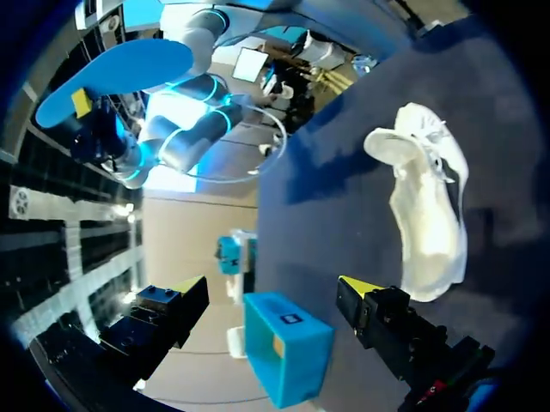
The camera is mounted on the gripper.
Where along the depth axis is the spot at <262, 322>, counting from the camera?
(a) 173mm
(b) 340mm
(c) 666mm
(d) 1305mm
(c) 666mm
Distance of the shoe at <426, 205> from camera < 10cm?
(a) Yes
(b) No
(b) No
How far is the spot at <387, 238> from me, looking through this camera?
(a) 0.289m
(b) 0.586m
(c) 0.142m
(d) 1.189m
(a) 0.289m
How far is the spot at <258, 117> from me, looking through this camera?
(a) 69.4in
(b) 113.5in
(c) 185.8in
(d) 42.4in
(a) 69.4in
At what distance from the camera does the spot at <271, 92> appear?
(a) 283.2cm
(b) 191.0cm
(b) 191.0cm
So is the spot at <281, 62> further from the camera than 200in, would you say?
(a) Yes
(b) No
(b) No
